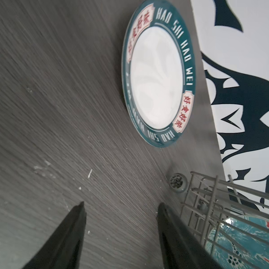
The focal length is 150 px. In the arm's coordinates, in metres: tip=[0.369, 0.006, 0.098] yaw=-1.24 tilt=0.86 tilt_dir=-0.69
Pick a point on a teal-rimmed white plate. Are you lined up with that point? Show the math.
Teal-rimmed white plate: pixel (156, 74)
Where the gripper would land if lowered straight down: (63, 179)
Gap right in the image ~ 0.147 m
Gap up in the image ~ 0.123 m
Image right, in the arm's axes = (cos(yaw), sin(yaw)) = (cos(-1.24), sin(-1.24)) = (0.325, -0.946)
Image up, in the arm's axes = (-sin(yaw), cos(yaw)) = (0.946, 0.325)
Move = gap right * image right + gap up * image up = 0.147 * (0.325, -0.946) + 0.123 * (0.946, 0.325) = (0.164, -0.099) m
Target = tip + move = (0.369, 0.006) + (0.164, -0.099) = (0.533, -0.093) m
Distance to move = sqrt(0.164**2 + (-0.099)**2) = 0.192 m
Lined up (within 0.02 m)? 0.192 >= 0.02, so no
